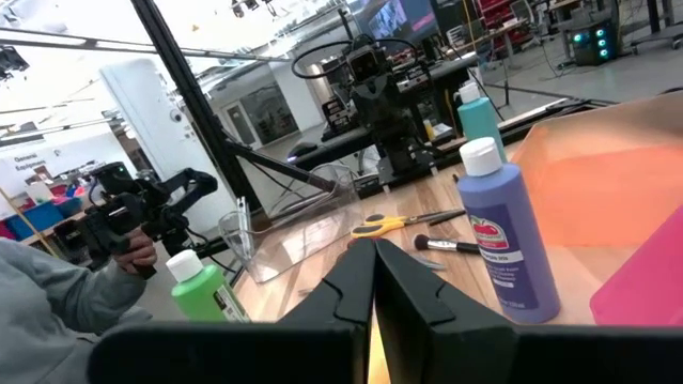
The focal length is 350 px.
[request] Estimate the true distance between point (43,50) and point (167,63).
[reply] approximately 424.4 cm
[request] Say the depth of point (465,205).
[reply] approximately 28.6 cm
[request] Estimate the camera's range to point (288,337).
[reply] approximately 3.5 cm
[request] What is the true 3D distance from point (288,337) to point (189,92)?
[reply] approximately 80.8 cm
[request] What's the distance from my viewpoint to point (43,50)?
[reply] approximately 366.3 cm
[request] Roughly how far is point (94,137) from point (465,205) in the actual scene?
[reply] approximately 512.7 cm
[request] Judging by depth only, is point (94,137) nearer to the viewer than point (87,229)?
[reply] nope
